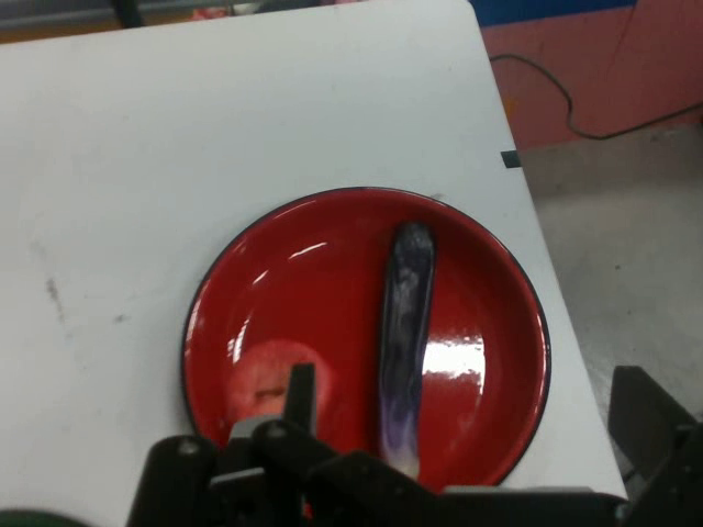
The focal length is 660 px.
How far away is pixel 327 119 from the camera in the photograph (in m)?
0.57

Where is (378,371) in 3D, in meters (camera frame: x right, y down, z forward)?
(0.018, 0.074, 0.452)

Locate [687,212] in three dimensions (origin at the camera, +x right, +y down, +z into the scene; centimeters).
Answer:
(60.4, -9.1, 121.1)

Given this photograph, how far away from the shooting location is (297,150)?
1.816 ft

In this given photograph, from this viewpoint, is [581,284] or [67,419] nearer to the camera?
[67,419]

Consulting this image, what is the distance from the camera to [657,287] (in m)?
1.14

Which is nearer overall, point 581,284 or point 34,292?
point 34,292

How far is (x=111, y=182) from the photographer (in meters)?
0.55

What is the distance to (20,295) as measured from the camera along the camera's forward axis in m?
0.51

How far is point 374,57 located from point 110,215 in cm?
26.7

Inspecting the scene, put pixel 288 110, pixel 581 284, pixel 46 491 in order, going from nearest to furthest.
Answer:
pixel 46 491
pixel 288 110
pixel 581 284

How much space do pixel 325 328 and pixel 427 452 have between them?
4.40 inches

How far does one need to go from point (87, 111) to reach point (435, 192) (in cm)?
31.1

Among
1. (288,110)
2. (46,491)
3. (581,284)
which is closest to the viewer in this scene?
(46,491)

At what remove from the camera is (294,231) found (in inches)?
19.53

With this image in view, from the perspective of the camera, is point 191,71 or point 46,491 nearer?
point 46,491

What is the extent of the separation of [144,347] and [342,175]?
0.666ft

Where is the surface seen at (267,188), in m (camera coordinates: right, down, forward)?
(-0.069, -0.060, 0.537)

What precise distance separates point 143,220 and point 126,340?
0.10 meters

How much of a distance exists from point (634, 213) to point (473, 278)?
843 mm

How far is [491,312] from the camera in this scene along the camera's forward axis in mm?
478

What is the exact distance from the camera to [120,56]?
61.3 centimetres

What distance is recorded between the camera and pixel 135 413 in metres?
0.46
